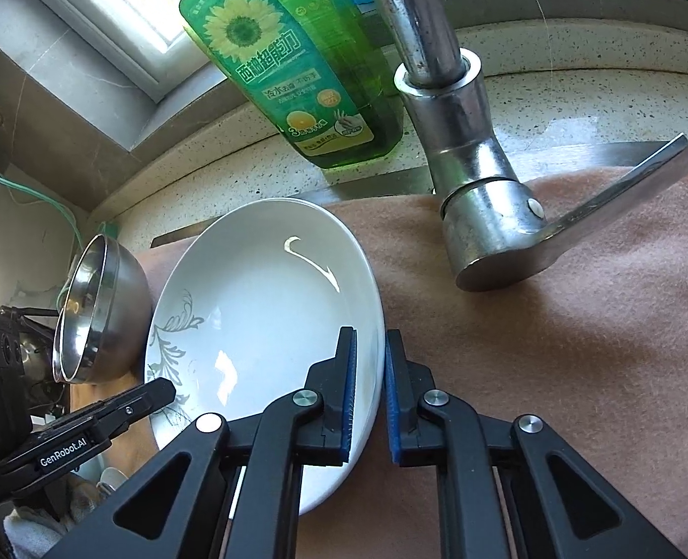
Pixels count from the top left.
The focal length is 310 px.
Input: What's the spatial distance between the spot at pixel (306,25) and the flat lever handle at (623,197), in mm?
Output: It comes to 163 mm.
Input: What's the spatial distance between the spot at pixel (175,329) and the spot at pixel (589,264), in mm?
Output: It comes to 251 mm.
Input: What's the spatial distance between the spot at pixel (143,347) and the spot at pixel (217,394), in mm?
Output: It comes to 114 mm.
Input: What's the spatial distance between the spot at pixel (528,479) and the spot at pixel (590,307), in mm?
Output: It comes to 84 mm.
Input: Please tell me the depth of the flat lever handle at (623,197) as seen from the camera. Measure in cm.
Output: Around 5.7 cm.
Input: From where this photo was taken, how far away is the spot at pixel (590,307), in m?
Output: 0.098 m or so.
